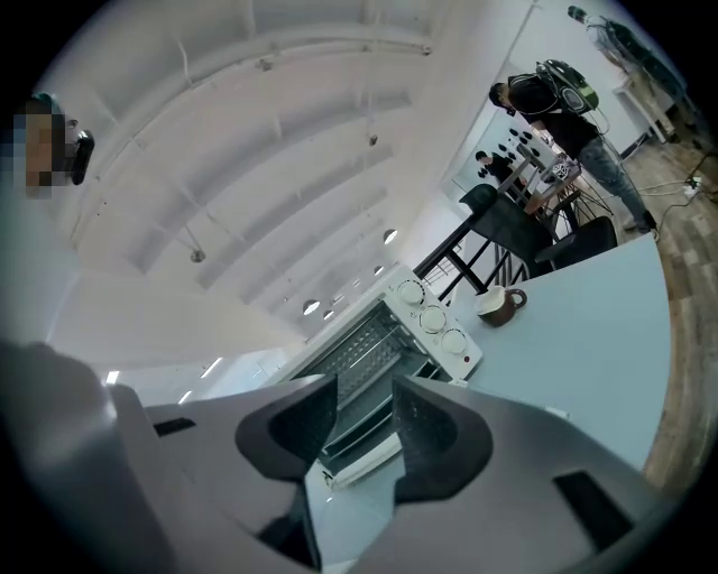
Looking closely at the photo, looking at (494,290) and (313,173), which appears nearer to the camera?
(494,290)

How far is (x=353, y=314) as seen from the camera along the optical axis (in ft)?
1.007

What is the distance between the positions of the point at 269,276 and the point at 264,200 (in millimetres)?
2080

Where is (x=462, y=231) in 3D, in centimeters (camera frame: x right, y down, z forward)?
(70.7, -43.0, 105.3)

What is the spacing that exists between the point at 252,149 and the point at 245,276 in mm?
2832

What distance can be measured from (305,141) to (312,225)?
80.32 inches

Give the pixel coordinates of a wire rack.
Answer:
(362, 357)

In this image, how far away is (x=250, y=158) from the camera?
188.1cm

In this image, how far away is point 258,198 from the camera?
2.602 metres

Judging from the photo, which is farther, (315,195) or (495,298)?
(315,195)

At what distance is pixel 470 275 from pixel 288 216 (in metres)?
3.730

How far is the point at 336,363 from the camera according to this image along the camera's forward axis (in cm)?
53.1

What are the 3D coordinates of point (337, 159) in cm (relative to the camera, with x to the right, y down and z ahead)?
(-52.8, -283.0, 305.3)

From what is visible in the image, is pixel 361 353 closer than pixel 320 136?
Yes

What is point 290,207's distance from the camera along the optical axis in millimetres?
3313

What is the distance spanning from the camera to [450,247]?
1057 mm

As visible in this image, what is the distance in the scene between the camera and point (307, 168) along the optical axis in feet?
9.193

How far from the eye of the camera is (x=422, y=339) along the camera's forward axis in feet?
0.997
